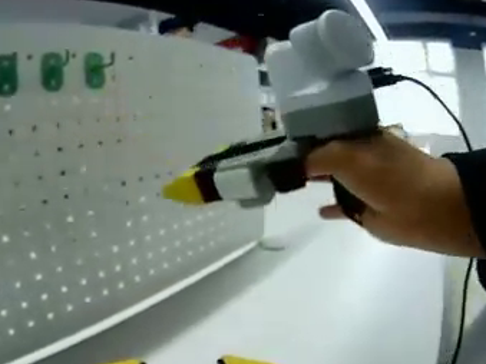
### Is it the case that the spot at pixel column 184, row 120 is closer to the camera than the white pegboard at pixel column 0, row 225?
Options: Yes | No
No

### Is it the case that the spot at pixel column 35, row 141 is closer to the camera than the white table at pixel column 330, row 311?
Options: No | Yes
Yes

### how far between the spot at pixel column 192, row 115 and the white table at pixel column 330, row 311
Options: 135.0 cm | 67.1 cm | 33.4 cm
33.4 cm

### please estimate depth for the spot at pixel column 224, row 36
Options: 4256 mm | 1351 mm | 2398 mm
4256 mm

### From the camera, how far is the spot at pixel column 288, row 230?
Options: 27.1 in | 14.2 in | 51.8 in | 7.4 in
27.1 in

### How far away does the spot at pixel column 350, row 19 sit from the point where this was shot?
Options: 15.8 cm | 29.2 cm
15.8 cm

